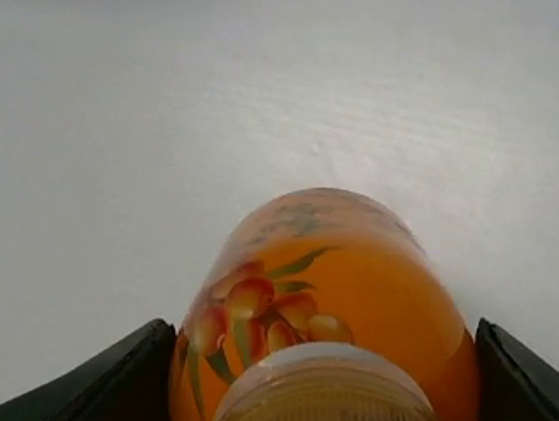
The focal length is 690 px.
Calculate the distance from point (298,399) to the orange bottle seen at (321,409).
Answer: 0.004 m
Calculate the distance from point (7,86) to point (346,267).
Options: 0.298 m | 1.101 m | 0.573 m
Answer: 0.298 m
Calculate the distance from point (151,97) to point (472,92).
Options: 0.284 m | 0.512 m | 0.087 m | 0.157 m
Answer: 0.157 m
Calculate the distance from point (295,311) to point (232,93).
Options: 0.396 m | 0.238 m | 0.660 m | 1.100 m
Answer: 0.238 m
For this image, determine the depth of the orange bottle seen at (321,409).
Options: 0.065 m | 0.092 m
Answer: 0.092 m
